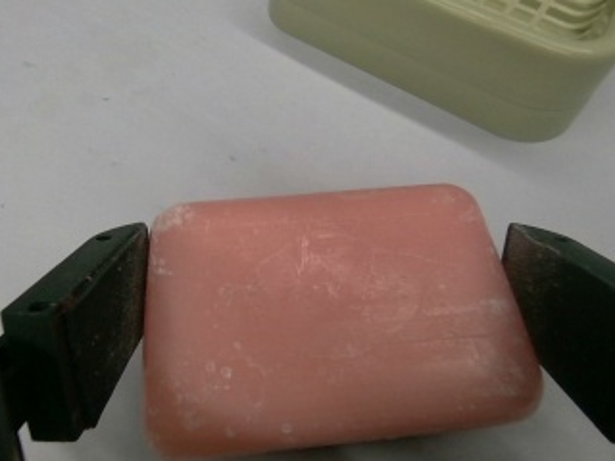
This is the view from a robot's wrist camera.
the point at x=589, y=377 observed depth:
7 centimetres.
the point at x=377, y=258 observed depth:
8 centimetres.
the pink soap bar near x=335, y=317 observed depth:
7 centimetres.
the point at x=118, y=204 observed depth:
12 centimetres.
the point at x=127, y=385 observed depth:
9 centimetres.
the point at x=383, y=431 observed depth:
7 centimetres.
